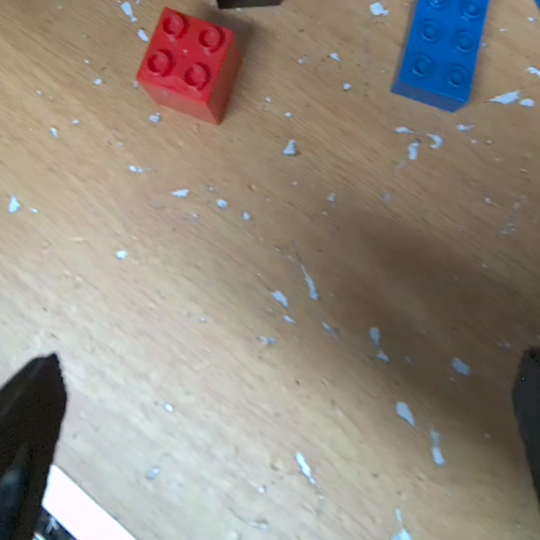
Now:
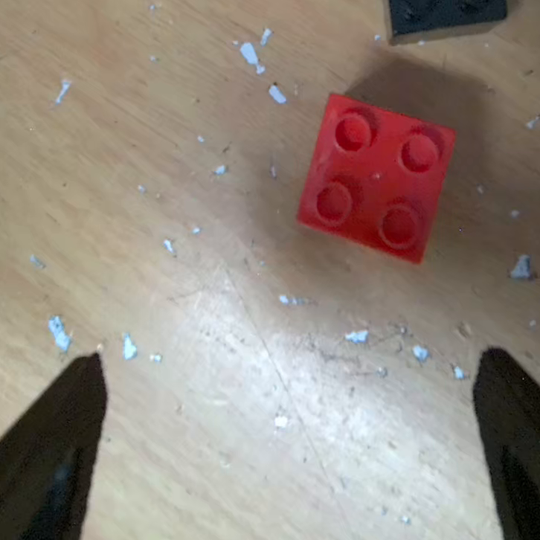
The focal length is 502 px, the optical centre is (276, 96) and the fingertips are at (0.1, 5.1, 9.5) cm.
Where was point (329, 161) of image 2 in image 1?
[157, 40]
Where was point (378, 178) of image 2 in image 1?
[185, 52]
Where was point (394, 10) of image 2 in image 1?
out of view
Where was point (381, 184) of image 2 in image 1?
[187, 55]
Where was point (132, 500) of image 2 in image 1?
out of view
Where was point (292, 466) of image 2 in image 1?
[126, 285]
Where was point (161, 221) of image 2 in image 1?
[50, 115]
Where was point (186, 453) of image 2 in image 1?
[46, 279]
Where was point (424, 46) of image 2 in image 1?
[240, 11]
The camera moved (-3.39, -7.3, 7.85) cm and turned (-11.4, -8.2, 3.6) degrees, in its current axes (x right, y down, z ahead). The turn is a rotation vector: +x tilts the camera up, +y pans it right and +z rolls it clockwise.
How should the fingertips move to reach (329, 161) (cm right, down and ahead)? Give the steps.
Same point in image 1: (157, 40)
Lens distortion: small
Without the rotation = (157, 40) rotated by (11.4, 8.2, -3.6) degrees = (221, -57)
Shift in y = -57 − 161 = -218 px
Pixels from centre = -57 − 96 = -153 px
Depth = (focal length × move down − pixels from centre × move ahead) / shift = (502 × (-7.3) − (-153) × 7.85) / (-218) = (-3664.6 − (-1201.05)) / (-218) = -2463.55 / (-218) = 11.3 cm
Right of the camera = (x − centre x) × depth / focal length = (329 − 276) × 11.3 / 502 = 1.2 cm
Down from the camera = (y − centre y) × depth / focal length = (161 − 96) × 11.3 / 502 = 1.5 cm
From the fingertips = (right, down, depth) − fingertips = (1.2, 1.5, 11.3) − (0.1, 5.1, 9.5) = (1.1, -3.6, 1.8) cm
Between the fingers? no
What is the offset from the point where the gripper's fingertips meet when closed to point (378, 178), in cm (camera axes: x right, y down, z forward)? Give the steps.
Same point in image 1: (185, 52)
Lens distortion: small
Without the rotation = (185, 52) rotated by (11.4, 8.2, -3.6) degrees = (250, -47)
Shift in y = -47 − 178 = -225 px
Pixels from centre = -47 − 96 = -143 px
Depth = (focal length × move down − pixels from centre × move ahead) / shift = (502 × (-7.3) − (-143) × 7.85) / (-225) = (-3664.6 − (-1122.55)) / (-225) = -2542.05 / (-225) = 11.3 cm
Right of the camera = (x − centre x) × depth / focal length = (378 − 276) × 11.3 / 502 = 2.3 cm
Down from the camera = (y − centre y) × depth / focal length = (178 − 96) × 11.3 / 502 = 1.8 cm
From the fingertips = (right, down, depth) − fingertips = (2.3, 1.8, 11.3) − (0.1, 5.1, 9.5) = (2.2, -3.3, 1.8) cm
Between the fingers? no
